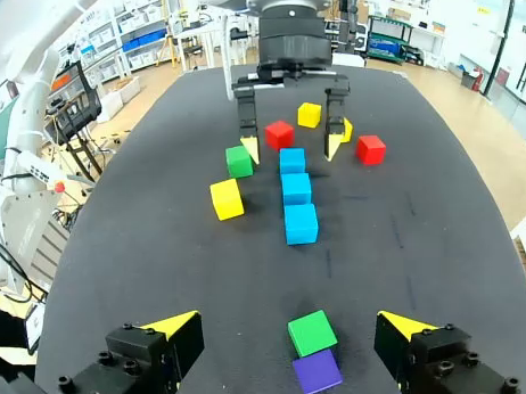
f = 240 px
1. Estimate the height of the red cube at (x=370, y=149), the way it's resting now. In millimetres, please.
29 millimeters.
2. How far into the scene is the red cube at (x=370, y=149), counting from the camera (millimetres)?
303 millimeters.
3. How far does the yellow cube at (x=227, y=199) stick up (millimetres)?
30 millimeters.
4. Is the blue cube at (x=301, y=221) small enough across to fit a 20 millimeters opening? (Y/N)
N.
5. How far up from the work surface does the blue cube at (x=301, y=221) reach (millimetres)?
29 millimeters.
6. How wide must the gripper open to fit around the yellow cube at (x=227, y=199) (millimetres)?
31 millimeters.
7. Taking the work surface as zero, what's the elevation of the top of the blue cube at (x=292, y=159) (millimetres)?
31 millimeters.
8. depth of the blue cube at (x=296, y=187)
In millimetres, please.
258 millimeters.
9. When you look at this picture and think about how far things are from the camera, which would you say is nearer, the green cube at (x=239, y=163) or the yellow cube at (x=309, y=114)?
The green cube.
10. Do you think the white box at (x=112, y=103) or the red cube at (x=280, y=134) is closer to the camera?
The red cube.
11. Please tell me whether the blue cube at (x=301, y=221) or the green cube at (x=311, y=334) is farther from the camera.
The blue cube.
